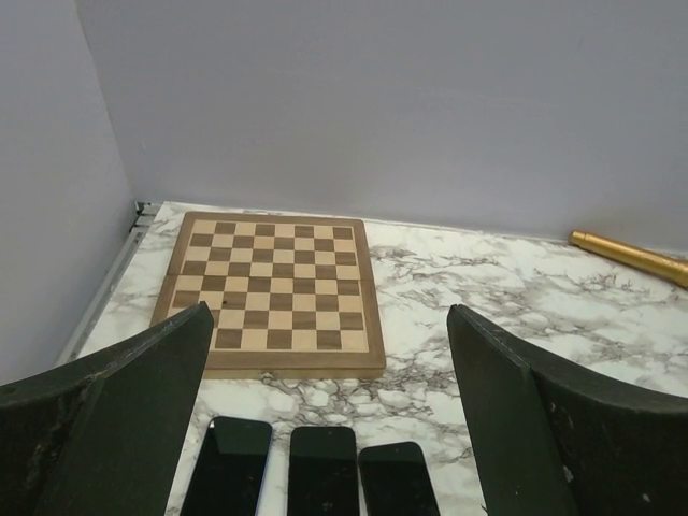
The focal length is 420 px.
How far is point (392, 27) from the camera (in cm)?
54.6
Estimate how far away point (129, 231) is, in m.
0.69
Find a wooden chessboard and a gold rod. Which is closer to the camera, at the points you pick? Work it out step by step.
Wooden chessboard: at (274, 291), depth ~ 57.5 cm
Gold rod: at (634, 258), depth ~ 72.9 cm
Compare the depths: 57.5 < 72.9
Closer to the camera: wooden chessboard
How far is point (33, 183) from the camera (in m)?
0.47
